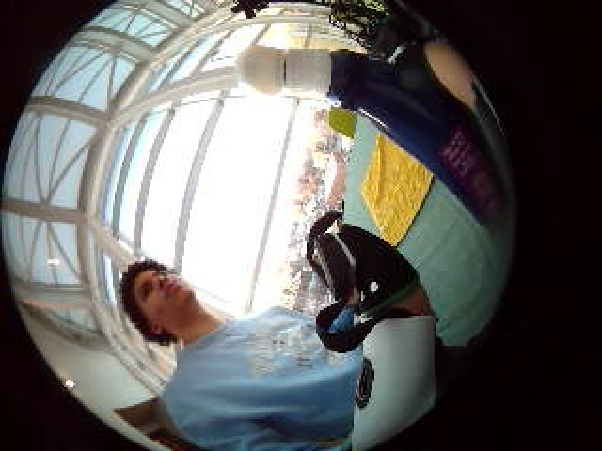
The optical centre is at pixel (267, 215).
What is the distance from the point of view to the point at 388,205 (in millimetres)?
295

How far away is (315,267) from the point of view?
0.88m

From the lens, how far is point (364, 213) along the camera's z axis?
43.1 centimetres

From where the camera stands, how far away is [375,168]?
14.63 inches

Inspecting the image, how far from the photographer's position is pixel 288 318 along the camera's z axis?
1.257 feet

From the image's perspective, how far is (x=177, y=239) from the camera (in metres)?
1.95

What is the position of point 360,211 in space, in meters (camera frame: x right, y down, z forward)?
(0.327, -0.015, 0.459)

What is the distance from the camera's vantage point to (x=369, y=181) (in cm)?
40.2

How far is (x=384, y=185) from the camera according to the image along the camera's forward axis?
318mm

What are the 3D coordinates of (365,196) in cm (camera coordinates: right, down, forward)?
(32.2, -6.3, 41.8)

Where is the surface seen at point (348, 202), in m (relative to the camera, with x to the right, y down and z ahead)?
(0.352, -0.059, 0.576)

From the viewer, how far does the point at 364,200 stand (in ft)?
1.44
